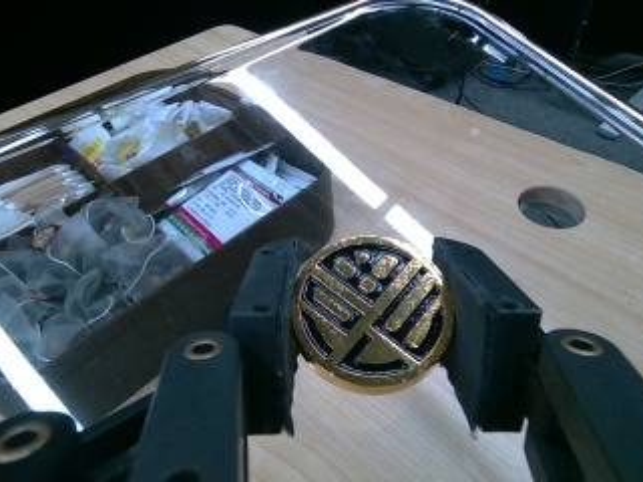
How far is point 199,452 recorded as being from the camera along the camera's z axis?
0.160 feet

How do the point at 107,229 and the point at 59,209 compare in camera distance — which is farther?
the point at 59,209

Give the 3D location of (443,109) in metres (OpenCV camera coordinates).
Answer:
(0.126, -0.137, 0.452)

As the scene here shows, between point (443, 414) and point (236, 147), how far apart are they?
241mm

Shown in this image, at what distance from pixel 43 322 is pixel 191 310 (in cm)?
7.7

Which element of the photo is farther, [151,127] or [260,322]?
[151,127]

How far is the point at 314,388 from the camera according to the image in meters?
0.256

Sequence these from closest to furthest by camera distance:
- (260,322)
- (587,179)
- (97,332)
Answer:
(260,322)
(97,332)
(587,179)

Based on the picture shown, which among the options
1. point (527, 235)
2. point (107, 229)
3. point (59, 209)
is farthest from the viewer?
point (527, 235)

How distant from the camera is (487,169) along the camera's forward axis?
37.9 cm

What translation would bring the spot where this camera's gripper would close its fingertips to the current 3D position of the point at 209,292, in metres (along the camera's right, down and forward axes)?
(-0.077, 0.024, 0.149)

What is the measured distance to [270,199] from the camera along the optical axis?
29.2cm

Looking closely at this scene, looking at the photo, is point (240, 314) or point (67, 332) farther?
point (67, 332)

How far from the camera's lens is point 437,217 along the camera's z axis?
34.3cm

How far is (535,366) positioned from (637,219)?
33.0cm

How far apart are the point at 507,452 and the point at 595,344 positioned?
0.190 metres

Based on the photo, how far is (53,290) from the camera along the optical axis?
25.1cm

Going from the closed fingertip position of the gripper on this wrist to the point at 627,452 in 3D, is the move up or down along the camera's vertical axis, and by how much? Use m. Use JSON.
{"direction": "down", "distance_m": 0.017}

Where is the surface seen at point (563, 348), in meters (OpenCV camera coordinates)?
(0.037, 0.016, 0.066)

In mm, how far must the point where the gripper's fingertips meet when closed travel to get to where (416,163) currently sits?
300

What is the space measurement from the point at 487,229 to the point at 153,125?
0.280 metres

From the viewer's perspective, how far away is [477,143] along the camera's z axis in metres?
0.406

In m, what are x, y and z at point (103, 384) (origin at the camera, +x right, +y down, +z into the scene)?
(-0.117, 0.077, 0.235)

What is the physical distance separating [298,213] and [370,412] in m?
0.129

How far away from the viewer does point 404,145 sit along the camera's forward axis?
0.413m

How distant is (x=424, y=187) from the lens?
1.209ft

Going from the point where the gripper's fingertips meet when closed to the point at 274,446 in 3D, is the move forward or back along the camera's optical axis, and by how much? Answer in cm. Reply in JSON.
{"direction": "forward", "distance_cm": 12.2}
